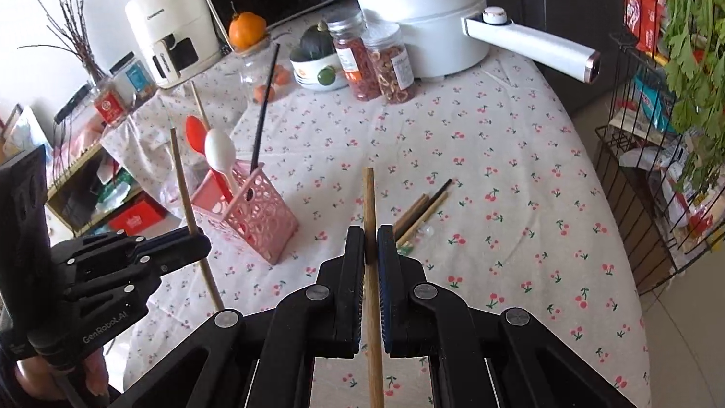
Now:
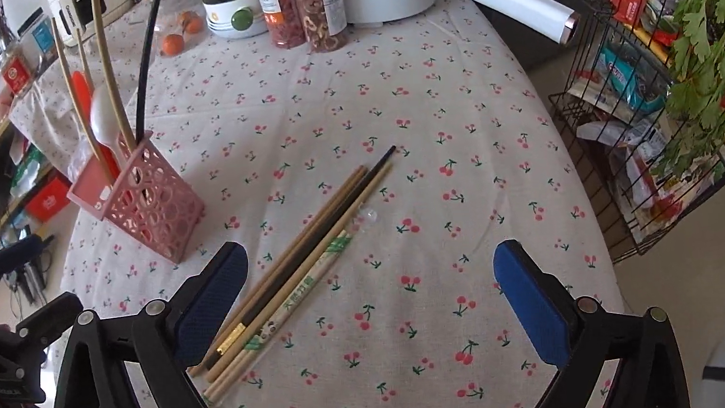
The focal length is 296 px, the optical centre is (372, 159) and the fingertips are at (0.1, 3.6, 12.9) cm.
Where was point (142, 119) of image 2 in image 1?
[256, 153]
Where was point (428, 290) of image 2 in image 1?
[468, 287]
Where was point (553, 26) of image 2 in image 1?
[577, 67]
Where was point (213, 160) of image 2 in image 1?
[306, 189]
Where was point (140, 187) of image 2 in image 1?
[251, 203]
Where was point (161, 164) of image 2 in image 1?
[268, 188]
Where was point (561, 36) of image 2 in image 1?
[584, 76]
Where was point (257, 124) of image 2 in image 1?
[343, 162]
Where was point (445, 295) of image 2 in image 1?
[480, 292]
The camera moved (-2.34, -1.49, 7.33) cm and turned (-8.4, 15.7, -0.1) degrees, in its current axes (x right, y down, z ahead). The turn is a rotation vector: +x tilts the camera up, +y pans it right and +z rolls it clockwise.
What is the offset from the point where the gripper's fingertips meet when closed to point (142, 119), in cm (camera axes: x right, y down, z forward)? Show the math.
Same point in image 1: (256, 153)
Lens distortion: too large to triangulate
Estimated depth ≈ 15.8 cm
Right of the camera ≈ -15.9 cm
Down from the camera ≈ -2.8 cm
Offset = (right, down, depth) − fingertips = (-15.9, -2.8, 15.8) − (0.1, 3.6, 12.9) = (-16.0, -6.4, 2.9) cm
Between the fingers? no
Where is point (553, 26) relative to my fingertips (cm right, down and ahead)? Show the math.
Same point in image 1: (577, 67)
Lens distortion: too large to triangulate
Estimated depth ≈ 23.2 cm
Right of the camera ≈ 18.0 cm
Down from the camera ≈ -13.3 cm
Offset = (right, down, depth) − fingertips = (18.0, -13.3, 23.2) − (0.1, 3.6, 12.9) = (17.9, -16.9, 10.3) cm
Between the fingers? no
